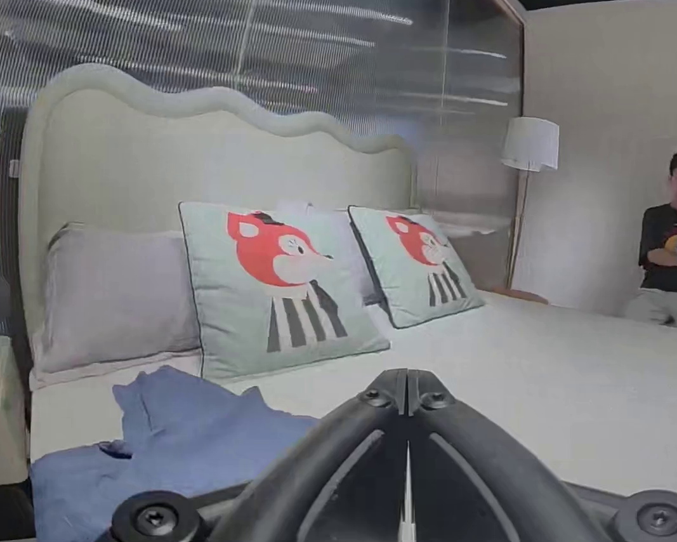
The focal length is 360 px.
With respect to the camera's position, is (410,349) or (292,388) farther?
(410,349)

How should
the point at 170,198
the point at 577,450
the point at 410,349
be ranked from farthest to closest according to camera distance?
the point at 170,198 → the point at 410,349 → the point at 577,450

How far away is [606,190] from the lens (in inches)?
82.49

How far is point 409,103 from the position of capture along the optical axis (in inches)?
64.18

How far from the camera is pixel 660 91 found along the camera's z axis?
164.3 cm

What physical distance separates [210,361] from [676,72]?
317.8cm

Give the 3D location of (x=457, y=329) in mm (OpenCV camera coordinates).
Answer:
(325, 170, 962)

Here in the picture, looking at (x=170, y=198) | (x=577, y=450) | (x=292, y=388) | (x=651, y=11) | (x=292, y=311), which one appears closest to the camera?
(x=577, y=450)

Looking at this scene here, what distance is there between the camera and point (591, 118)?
2100 mm

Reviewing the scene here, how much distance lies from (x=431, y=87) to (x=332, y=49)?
0.708 m

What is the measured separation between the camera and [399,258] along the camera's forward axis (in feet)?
3.454

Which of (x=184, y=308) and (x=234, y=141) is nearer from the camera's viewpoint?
(x=184, y=308)

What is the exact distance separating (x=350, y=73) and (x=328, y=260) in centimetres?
95.3

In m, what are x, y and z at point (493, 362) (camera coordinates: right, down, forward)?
(0.336, 0.213, 0.743)

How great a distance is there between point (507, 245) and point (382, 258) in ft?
6.318

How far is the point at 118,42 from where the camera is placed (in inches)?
31.36

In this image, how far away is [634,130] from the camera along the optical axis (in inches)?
73.31

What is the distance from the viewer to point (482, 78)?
2068 millimetres

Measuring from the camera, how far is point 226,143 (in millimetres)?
1057

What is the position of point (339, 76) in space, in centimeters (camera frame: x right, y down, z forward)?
(-2.4, -78.2, 132.9)

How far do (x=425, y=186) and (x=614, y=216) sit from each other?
1573 mm

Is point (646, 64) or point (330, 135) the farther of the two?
point (646, 64)

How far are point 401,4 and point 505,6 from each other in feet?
4.896
